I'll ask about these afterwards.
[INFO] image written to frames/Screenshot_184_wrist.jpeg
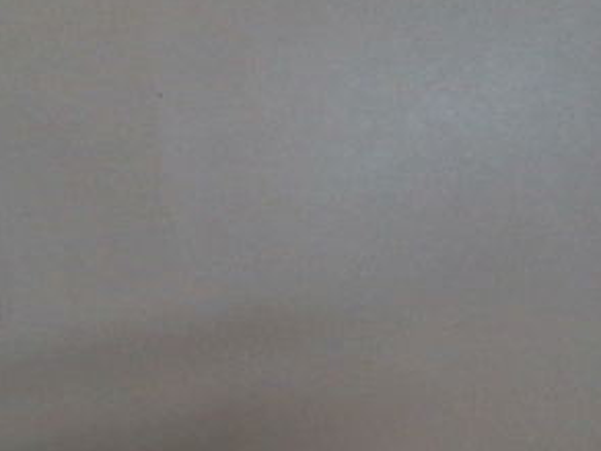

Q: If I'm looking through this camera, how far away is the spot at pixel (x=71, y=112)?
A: 25.1 inches
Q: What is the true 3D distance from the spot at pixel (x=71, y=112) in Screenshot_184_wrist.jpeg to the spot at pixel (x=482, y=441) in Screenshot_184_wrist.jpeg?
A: 16.6 inches
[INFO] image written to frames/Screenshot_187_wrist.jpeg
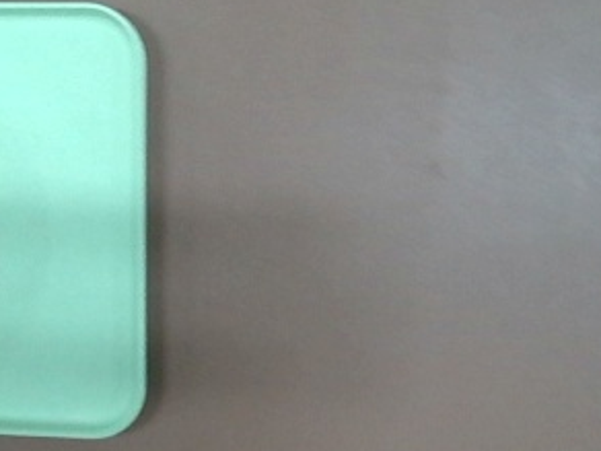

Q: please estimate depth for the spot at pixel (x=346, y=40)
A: 18.8 inches
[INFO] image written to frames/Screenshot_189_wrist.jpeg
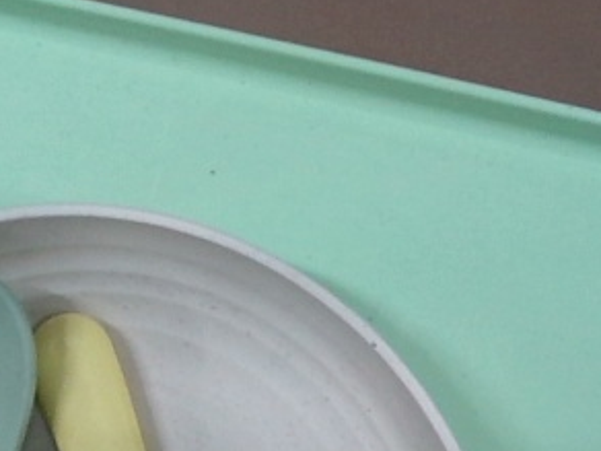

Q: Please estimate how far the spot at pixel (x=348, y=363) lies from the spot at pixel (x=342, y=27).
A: 3.5 inches
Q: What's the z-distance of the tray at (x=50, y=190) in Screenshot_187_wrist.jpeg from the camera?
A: 19.4 inches
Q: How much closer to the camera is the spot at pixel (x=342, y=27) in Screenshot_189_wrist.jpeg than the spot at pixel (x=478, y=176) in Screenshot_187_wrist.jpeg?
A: 10.2 inches
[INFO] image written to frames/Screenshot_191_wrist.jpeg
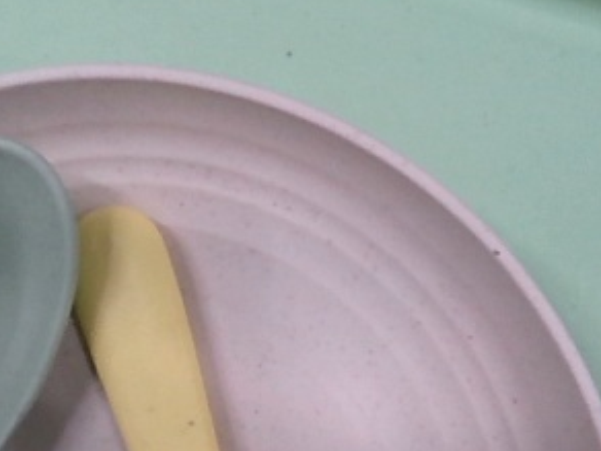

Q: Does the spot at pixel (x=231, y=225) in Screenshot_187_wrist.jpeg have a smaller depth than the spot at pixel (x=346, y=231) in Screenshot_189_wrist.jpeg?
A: no
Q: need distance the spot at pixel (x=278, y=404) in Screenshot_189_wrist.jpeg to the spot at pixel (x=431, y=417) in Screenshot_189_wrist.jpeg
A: 1.7 inches
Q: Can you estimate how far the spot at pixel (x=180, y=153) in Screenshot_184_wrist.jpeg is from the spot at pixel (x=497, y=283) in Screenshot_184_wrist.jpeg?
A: 10.7 inches
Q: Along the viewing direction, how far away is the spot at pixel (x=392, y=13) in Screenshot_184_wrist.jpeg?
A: 24.7 inches
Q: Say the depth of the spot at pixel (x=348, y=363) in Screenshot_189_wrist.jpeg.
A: 7.6 inches
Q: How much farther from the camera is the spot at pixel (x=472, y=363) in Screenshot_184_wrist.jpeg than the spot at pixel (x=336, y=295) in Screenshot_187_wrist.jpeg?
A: 5.8 inches
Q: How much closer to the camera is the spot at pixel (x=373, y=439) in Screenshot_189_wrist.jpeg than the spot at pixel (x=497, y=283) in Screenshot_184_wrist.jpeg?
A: 17.2 inches
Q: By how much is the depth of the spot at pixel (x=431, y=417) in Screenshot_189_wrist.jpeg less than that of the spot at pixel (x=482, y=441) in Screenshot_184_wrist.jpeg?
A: 18.2 inches
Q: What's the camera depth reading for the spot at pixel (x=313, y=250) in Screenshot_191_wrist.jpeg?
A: 6.8 inches
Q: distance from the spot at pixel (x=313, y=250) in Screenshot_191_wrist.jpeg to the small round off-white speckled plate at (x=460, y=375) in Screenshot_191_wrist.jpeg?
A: 1.6 inches
